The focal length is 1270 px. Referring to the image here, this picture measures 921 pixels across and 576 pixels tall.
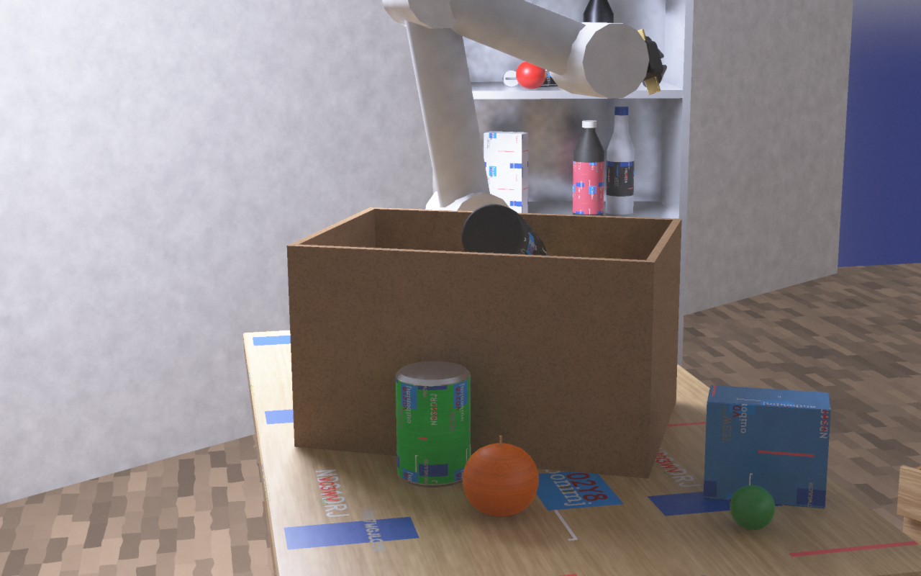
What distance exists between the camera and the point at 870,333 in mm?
5078

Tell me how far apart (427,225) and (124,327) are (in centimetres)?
223.7

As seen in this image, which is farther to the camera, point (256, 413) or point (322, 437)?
point (256, 413)

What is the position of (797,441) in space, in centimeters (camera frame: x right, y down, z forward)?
(31.3, 14.3, 118.1)

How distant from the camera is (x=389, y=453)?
133.8 cm

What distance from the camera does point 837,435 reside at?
389.3 cm

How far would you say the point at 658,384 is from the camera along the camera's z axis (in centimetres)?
130.7

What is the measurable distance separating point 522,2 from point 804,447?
733 millimetres

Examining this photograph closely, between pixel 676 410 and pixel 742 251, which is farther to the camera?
pixel 742 251

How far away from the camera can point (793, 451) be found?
3.885 feet

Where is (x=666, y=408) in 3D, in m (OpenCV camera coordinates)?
(0.228, 0.133, 1.407)

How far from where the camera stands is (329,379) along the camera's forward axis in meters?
1.339

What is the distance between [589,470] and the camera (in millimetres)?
1283

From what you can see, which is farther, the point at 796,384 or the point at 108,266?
the point at 796,384

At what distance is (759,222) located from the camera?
567.9cm

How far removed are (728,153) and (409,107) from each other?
1.827 meters

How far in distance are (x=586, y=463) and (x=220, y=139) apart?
262.3cm
